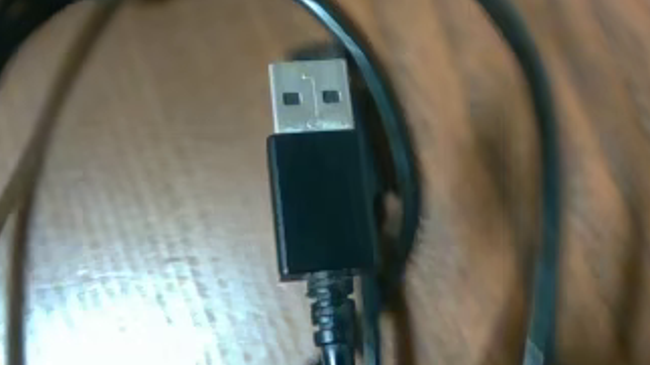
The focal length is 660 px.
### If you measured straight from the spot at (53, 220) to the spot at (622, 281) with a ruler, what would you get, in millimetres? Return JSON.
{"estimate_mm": 132}

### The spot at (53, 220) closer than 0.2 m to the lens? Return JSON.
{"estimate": true}

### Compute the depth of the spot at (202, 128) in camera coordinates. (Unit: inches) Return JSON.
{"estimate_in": 6.3}

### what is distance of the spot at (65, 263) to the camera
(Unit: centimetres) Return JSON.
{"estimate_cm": 15.8}

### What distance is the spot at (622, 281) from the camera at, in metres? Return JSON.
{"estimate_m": 0.136}

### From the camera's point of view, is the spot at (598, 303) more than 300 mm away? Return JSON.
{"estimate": false}

